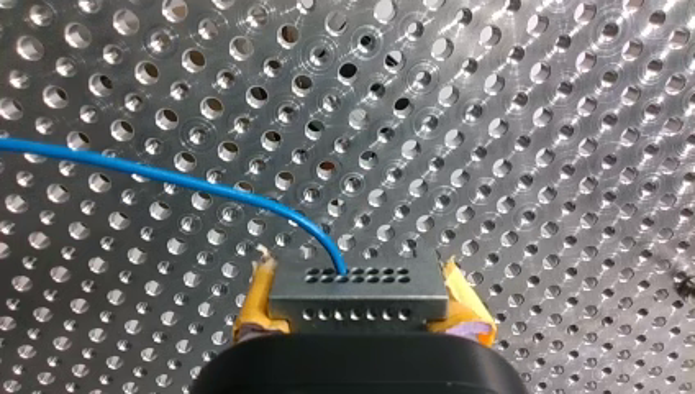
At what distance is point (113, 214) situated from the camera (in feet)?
0.77

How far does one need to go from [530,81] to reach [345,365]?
0.585 ft

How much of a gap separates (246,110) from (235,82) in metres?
0.01

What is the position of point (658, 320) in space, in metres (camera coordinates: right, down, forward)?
(0.179, 0.064, 0.287)

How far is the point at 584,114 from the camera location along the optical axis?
0.22 metres

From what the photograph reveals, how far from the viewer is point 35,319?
25.5 cm

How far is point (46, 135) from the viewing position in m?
0.21

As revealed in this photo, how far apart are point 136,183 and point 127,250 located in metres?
0.04

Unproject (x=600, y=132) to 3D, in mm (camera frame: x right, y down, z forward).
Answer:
(116, -36, 229)

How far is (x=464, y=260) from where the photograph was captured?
256 millimetres

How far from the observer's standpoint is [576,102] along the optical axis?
0.22 meters

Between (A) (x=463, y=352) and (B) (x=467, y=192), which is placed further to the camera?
(B) (x=467, y=192)

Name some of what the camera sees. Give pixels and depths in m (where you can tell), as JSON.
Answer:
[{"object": "blue cable", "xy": [163, 176]}, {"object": "bench", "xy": [533, 123], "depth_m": 0.225}, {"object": "grey connector", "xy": [361, 284], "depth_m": 0.116}]

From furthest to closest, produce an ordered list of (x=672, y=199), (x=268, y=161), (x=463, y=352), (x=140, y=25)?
(x=672, y=199) → (x=268, y=161) → (x=140, y=25) → (x=463, y=352)

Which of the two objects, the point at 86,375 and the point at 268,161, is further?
the point at 86,375

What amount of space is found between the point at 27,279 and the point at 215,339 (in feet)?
0.32

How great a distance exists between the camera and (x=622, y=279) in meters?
0.27

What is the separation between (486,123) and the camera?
0.22 metres
